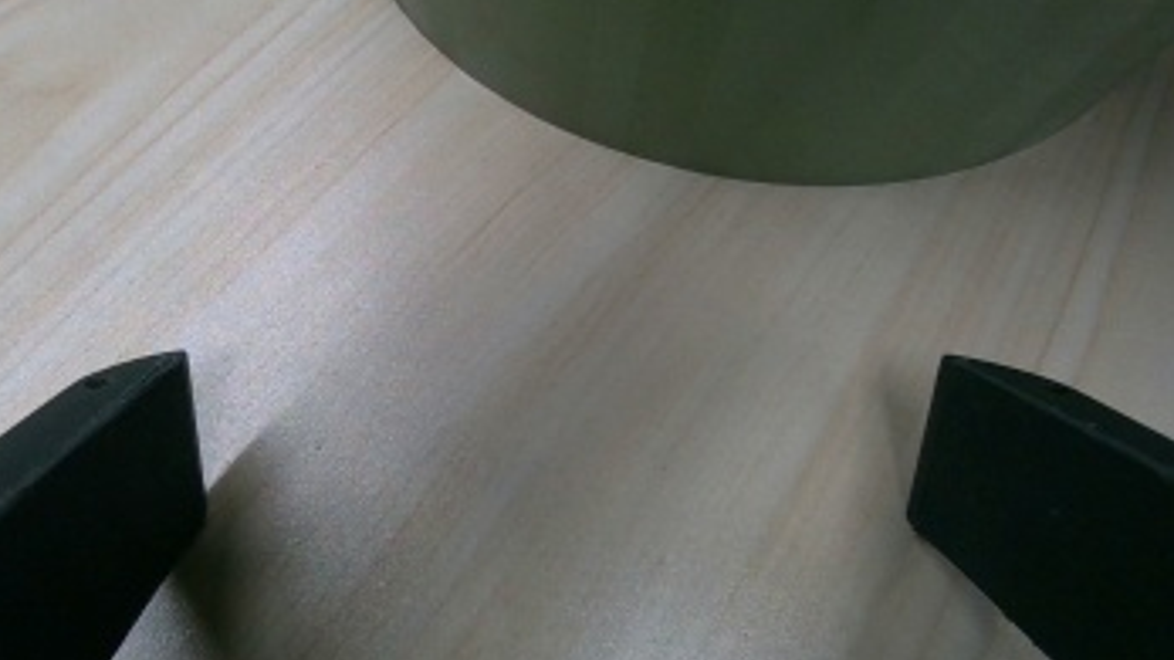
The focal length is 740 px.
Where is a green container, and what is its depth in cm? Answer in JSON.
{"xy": [789, 38], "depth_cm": 9.3}
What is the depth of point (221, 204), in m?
0.12
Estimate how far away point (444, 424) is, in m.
0.10
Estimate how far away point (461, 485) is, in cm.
9.9
